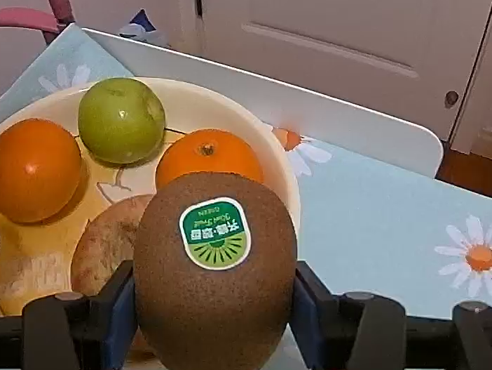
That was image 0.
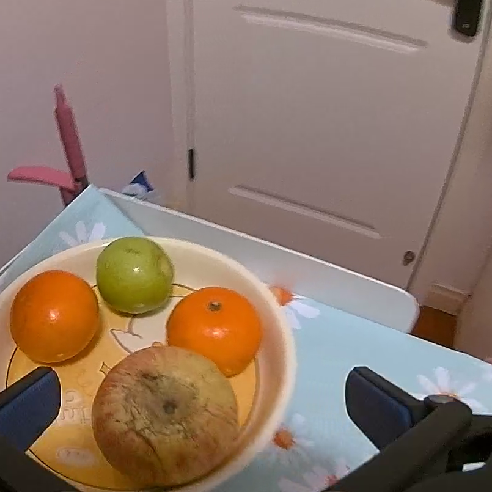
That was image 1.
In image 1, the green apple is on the left.
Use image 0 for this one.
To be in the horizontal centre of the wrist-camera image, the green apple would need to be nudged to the right.
